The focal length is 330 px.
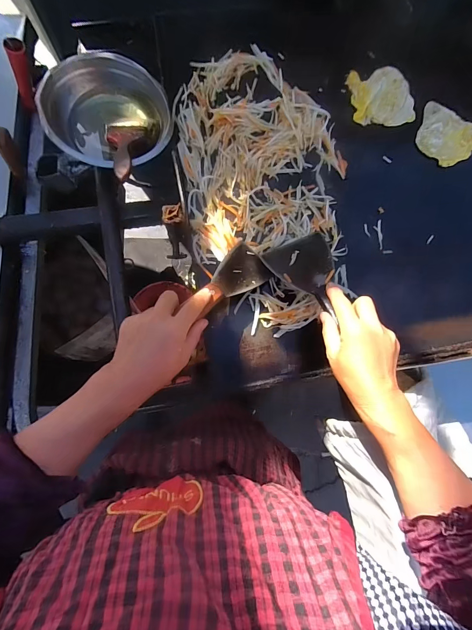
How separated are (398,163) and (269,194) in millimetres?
225

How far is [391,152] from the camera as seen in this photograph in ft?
1.781

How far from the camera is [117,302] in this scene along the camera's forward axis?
0.493 meters

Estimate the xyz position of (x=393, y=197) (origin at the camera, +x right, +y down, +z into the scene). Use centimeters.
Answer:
(25.4, -18.9, 52.5)

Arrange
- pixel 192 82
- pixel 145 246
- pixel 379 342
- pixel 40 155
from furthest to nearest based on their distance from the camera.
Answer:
pixel 145 246 → pixel 40 155 → pixel 192 82 → pixel 379 342

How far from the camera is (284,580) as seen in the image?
20.1 centimetres

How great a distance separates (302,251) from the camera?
46.5cm

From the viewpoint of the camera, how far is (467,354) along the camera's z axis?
47.6 cm

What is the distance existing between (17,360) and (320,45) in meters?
0.721

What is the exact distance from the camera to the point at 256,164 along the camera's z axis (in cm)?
51.1

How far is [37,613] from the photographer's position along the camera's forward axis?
16.9 cm

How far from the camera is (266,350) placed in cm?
47.0

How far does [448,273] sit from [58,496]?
58.4 centimetres

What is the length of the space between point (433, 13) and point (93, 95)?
0.648m

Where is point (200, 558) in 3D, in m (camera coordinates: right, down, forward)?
(-0.023, 0.157, 0.212)

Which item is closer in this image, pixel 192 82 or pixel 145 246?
pixel 192 82

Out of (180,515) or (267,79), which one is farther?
(267,79)

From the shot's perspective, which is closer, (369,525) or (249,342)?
(249,342)

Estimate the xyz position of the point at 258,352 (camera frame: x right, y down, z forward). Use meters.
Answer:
(0.033, 0.054, 0.470)

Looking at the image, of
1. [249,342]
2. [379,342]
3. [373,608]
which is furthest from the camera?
[249,342]

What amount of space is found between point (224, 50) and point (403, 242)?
0.432 m

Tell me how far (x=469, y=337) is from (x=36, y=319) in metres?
0.690

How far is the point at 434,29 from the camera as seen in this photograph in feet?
2.058
